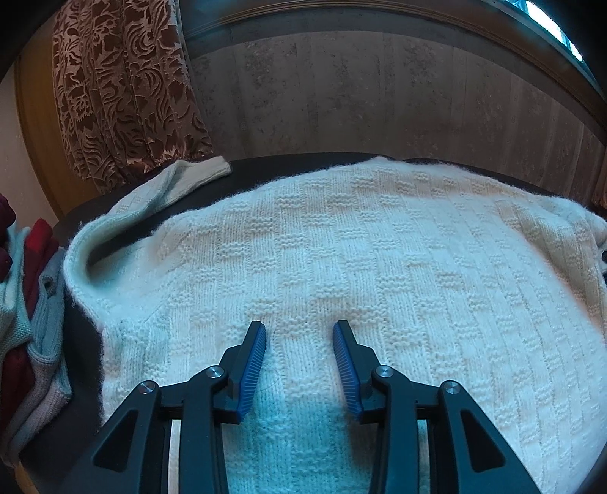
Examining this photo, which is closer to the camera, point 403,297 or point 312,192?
point 403,297

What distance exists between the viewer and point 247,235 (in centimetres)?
16.7

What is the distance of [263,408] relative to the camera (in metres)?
0.098

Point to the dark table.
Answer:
(303,167)

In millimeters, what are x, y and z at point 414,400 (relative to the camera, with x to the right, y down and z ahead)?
(39, 47, 60)

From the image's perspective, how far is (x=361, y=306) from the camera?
0.421 feet

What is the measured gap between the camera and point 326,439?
0.290 ft

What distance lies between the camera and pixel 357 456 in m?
0.078

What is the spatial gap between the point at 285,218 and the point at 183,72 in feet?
1.688

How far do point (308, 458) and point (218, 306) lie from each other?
10.2cm

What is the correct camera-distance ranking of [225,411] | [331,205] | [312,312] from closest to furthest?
[225,411] < [312,312] < [331,205]

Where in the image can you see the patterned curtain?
(125, 94)

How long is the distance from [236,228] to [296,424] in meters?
0.137

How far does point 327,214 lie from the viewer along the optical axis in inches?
7.00

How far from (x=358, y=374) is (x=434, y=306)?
0.253 ft

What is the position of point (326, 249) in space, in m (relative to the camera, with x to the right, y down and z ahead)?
(0.019, -0.006, 0.159)

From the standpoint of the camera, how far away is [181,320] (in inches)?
5.21

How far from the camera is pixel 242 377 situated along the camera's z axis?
7.8 centimetres

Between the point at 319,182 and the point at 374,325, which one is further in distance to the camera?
the point at 319,182
